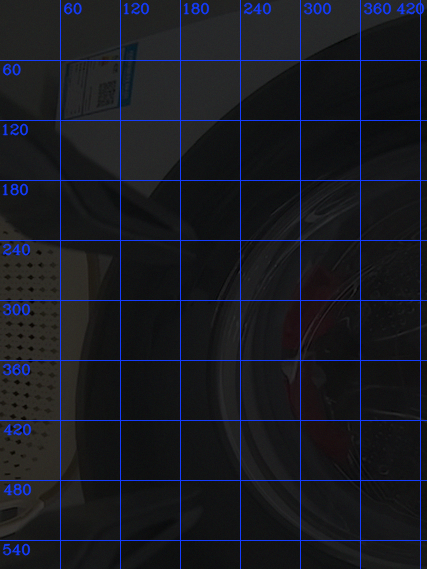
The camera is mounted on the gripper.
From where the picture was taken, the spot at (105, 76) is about 581 mm away.
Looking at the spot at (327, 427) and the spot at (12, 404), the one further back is the spot at (12, 404).
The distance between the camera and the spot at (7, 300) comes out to 576 mm.
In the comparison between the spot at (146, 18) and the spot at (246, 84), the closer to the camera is the spot at (246, 84).
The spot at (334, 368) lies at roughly 452 mm from the camera.
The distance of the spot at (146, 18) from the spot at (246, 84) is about 298 mm.
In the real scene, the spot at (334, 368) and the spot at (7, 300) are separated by 329 mm, point to point.
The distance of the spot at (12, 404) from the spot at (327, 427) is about 301 mm.
